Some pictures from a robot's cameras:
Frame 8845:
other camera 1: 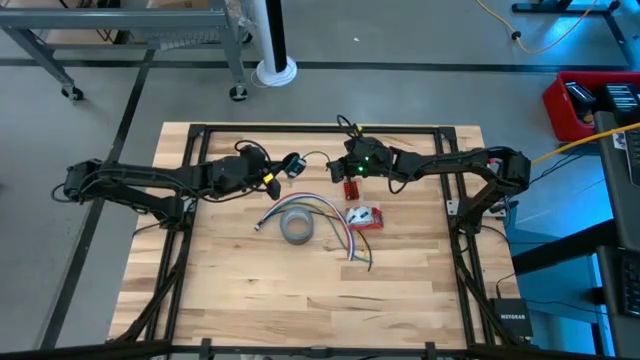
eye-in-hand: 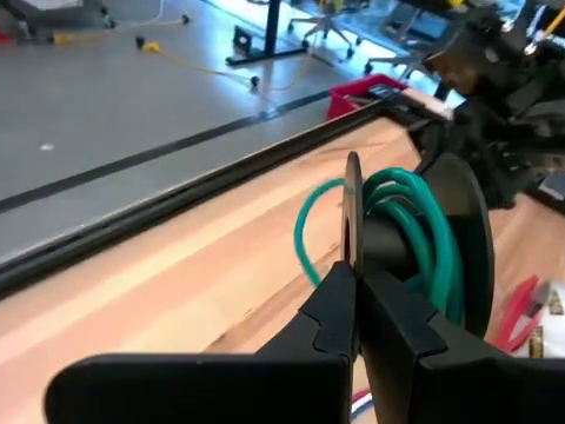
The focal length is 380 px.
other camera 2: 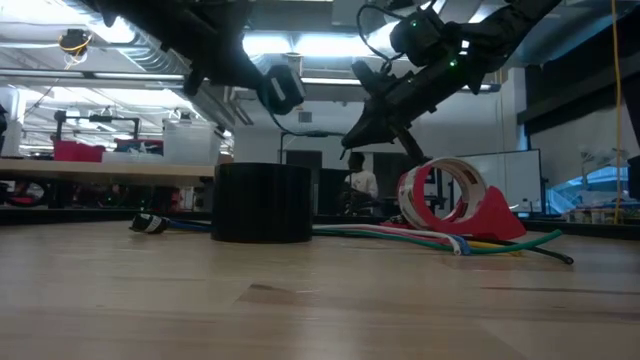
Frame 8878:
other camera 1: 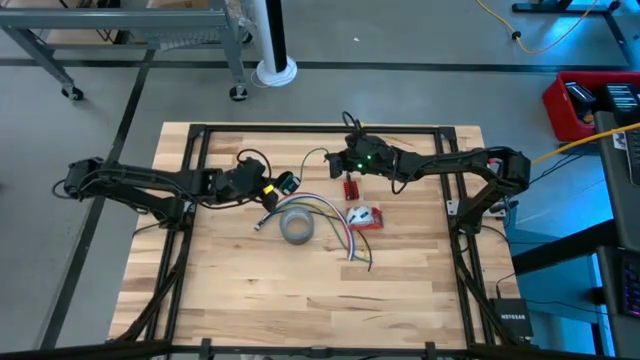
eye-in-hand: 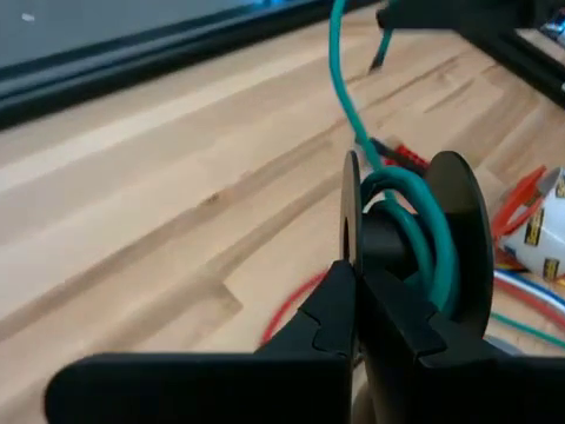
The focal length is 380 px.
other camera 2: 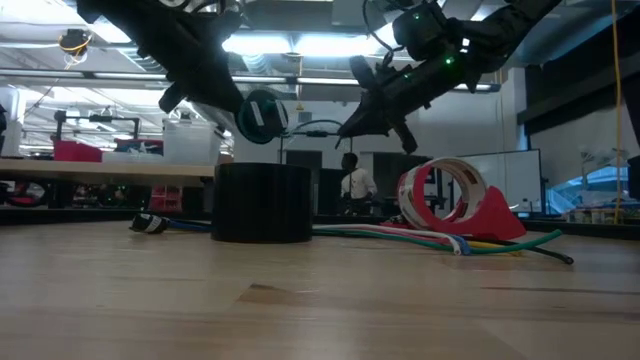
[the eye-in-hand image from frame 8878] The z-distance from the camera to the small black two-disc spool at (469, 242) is 0.111 meters.
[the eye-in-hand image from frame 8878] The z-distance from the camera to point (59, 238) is 0.273 meters.
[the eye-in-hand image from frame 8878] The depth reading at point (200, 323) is 0.258 meters.
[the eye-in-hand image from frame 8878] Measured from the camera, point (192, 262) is 0.281 meters away.
